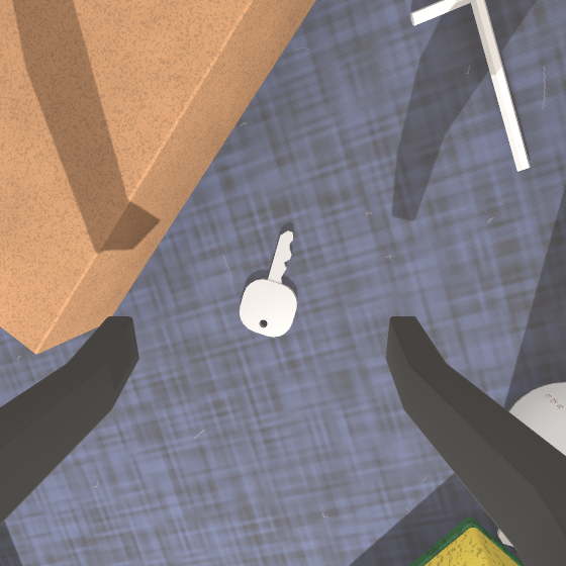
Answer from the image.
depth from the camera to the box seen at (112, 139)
It's roughly 15.9 centimeters from the lens.
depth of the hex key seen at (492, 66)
It's roughly 18.2 centimeters from the lens.
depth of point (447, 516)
It's roughly 21.9 centimeters from the lens.
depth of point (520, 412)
It's roughly 19.4 centimeters from the lens.
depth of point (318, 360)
It's roughly 21.7 centimeters from the lens.
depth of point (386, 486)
It's roughly 22.1 centimeters from the lens.
